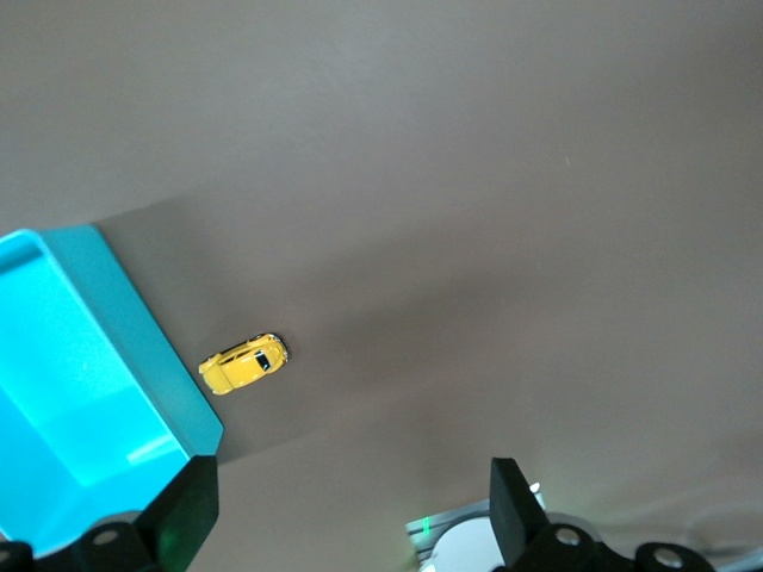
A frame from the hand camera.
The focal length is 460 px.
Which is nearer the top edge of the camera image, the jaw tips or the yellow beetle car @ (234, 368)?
the yellow beetle car @ (234, 368)
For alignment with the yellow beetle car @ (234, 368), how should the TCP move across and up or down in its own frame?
left by 148 mm / down by 46 mm
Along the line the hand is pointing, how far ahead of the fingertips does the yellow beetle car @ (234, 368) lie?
313 mm
